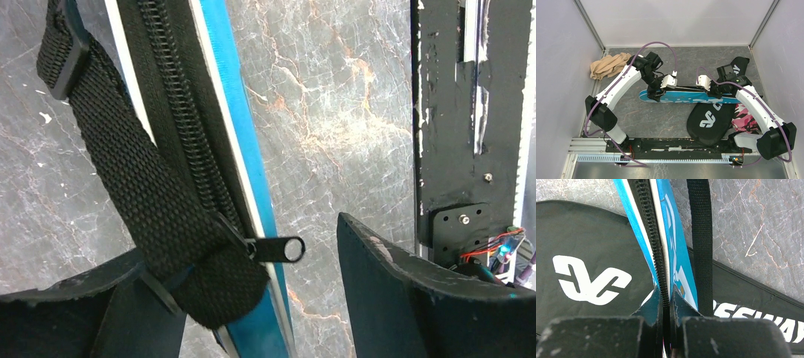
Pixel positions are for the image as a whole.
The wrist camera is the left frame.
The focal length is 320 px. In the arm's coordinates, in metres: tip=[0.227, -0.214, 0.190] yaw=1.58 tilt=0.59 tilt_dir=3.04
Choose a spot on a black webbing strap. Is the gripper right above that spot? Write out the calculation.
Black webbing strap: pixel (137, 171)
Spot straight below the gripper: (255, 146)
Gap right in the picture ≈ -0.044 m
Gap up in the picture ≈ 0.033 m, ignoring height (the point only appears below the landing spot because of the viewpoint)
Picture right, in the arm's axes = (cos(yaw), sin(yaw)) = (cos(1.58), sin(1.58)) = (-0.009, 1.000)
Picture up, in the arm's axes = (-sin(yaw), cos(yaw)) = (-1.000, -0.009)
Move = gap right · picture right + gap up · picture up = -0.044 · (-0.009, 1.000) + 0.033 · (-1.000, -0.009) = (-0.033, -0.044) m
Goal = tip + move = (0.227, -0.214) + (-0.033, -0.044) = (0.194, -0.258) m
Length of the move = √((-0.033)² + (-0.044)²) = 0.055 m
Lined up (within 0.02 m)? 0.055 ≥ 0.02, so no
